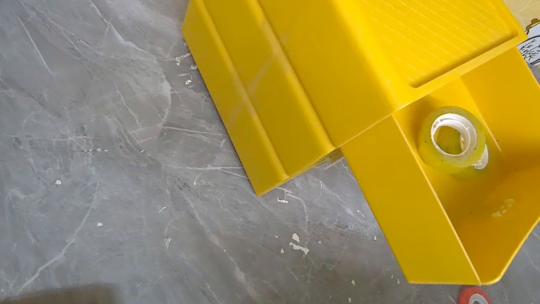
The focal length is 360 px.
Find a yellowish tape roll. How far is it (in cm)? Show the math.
Position in the image: (457, 155)
Edge pixels: (418, 139), (486, 139)
Size in the image = 486 - 418 = 68 px
Real size ≈ 5.1 cm
Distance from the camera = focal length · real size / size in the image = 360 · 5.1 / 68 = 27.0 cm
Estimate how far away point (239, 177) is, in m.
0.395
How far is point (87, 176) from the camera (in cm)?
33.2
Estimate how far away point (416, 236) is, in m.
0.234
